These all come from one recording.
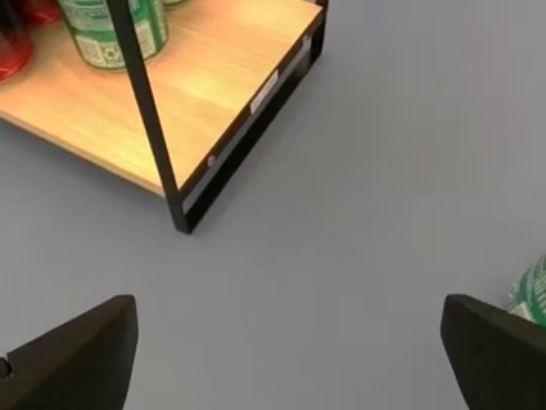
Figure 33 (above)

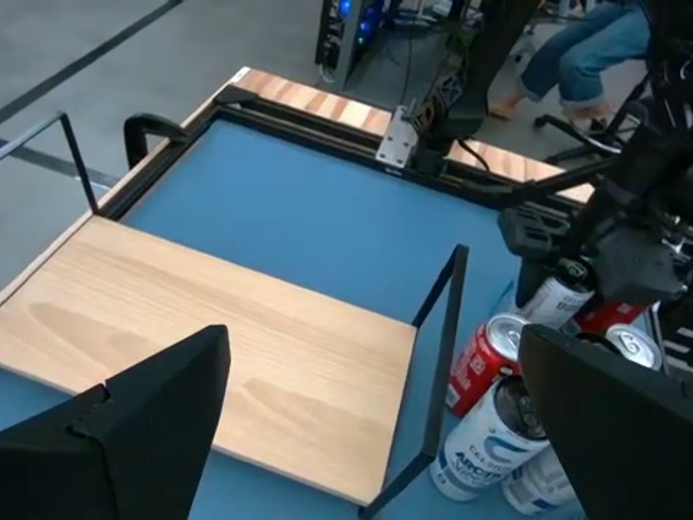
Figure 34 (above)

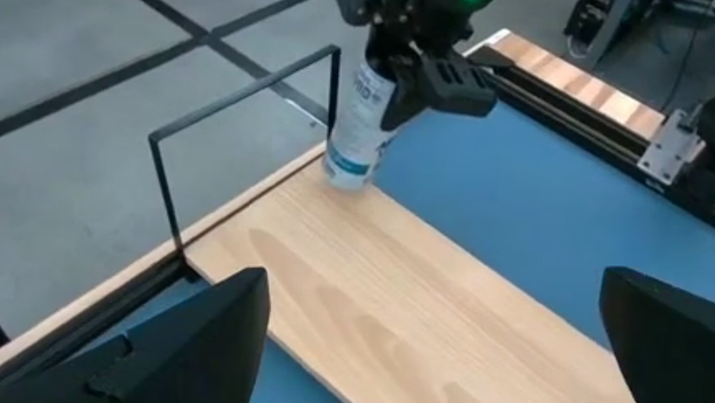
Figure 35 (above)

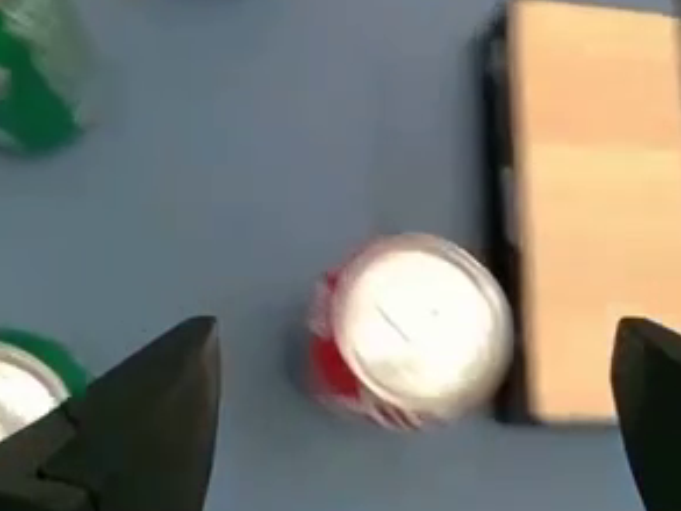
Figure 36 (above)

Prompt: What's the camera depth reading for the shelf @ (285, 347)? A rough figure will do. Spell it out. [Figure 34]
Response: forty-nine centimetres

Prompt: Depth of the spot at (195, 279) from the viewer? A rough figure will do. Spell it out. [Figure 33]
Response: thirty centimetres

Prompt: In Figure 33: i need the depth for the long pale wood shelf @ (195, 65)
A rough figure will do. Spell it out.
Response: thirty-four centimetres

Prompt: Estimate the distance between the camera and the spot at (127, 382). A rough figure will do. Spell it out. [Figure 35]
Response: six centimetres

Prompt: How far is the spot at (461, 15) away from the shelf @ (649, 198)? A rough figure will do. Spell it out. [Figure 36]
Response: fourteen centimetres

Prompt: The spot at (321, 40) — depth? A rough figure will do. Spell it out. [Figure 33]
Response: forty centimetres

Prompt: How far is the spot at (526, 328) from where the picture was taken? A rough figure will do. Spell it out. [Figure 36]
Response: thirty-three centimetres

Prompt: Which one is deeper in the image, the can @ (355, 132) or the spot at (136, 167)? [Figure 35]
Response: the spot at (136, 167)

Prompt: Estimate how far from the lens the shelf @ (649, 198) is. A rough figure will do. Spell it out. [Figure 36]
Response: thirty-five centimetres

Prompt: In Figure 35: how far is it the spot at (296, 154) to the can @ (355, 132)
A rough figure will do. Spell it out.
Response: one hundred twenty-four centimetres

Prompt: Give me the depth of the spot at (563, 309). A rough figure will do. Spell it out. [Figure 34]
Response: forty-seven centimetres

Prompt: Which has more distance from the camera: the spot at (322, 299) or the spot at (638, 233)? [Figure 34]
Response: the spot at (322, 299)

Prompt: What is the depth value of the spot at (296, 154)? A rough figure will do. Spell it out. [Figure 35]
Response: one hundred seventy-three centimetres

